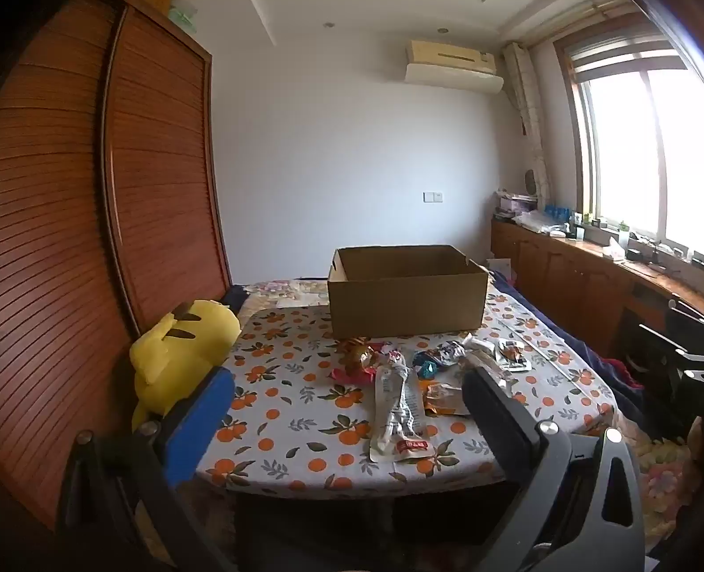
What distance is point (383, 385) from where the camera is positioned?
368mm

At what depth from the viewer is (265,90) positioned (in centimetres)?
174.6

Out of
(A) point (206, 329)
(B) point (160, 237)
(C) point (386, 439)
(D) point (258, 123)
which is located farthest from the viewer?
(D) point (258, 123)

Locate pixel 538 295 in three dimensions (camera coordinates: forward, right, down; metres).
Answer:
(1.641, 1.359, 0.065)

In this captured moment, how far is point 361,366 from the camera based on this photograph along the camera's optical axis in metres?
0.396

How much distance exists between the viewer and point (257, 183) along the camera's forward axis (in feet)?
6.714

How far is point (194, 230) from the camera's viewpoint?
0.996m

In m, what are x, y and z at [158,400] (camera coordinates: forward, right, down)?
(0.475, -0.452, 0.265)

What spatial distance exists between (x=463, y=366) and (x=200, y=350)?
2.027 ft

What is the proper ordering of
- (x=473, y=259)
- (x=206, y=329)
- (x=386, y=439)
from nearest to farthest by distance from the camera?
1. (x=386, y=439)
2. (x=206, y=329)
3. (x=473, y=259)

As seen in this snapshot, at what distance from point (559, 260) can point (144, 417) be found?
84.48 inches

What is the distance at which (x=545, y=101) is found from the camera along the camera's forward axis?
1415 mm

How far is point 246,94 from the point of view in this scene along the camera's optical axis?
174.4cm

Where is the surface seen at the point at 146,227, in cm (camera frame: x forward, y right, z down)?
(67.3, -65.7, -19.2)

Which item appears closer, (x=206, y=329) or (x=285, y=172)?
(x=206, y=329)

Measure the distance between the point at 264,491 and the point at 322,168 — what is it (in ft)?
7.076

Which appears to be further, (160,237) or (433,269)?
(160,237)

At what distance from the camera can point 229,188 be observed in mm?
2038

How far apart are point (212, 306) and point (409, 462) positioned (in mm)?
671

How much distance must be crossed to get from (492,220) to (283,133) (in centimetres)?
196.2

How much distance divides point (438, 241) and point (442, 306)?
76.72 inches

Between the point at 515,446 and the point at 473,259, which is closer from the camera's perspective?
the point at 515,446

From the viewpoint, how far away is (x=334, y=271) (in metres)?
0.556
